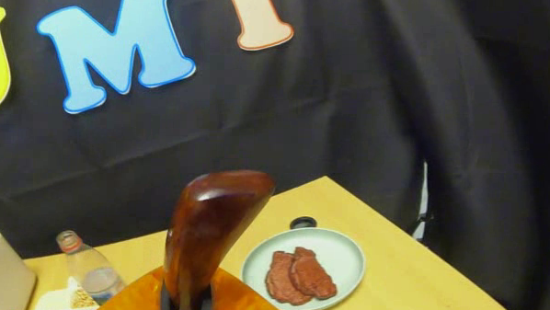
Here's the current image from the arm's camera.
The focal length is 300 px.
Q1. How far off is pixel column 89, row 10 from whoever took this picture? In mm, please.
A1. 537 millimetres

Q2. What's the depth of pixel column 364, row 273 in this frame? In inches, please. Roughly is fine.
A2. 17 inches

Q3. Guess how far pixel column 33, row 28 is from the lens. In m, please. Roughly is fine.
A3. 0.48 metres

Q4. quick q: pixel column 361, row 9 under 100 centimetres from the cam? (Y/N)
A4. Y

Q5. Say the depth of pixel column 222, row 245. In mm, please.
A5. 84 millimetres

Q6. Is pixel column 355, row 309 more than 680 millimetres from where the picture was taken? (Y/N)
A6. N

